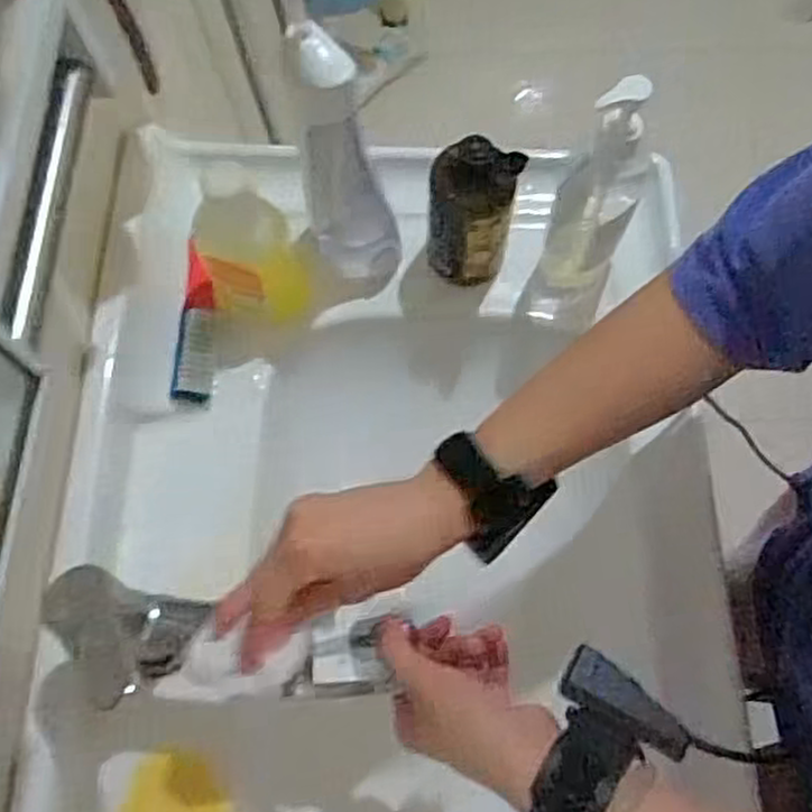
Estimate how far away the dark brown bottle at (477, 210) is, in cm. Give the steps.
Opposite edges: (486, 137), (448, 283)
Physical size ≈ 11.7 cm
Size in the image = √((486 − 448)² + (283 − 137)²) = 151 px
Focal length ≈ 820 px
Depth = focal length × physical size ÷ size in the image = 820 × 11.7 ÷ 151 = 63.5 cm
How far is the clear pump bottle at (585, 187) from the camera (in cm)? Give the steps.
Opposite edges: (643, 76), (548, 326)
Physical size ≈ 20.1 cm
Size in the image = √((643 − 548)² + (326 − 76)²) = 267 px
Depth = focal length × physical size ÷ size in the image = 820 × 20.1 ÷ 267 = 61.7 cm
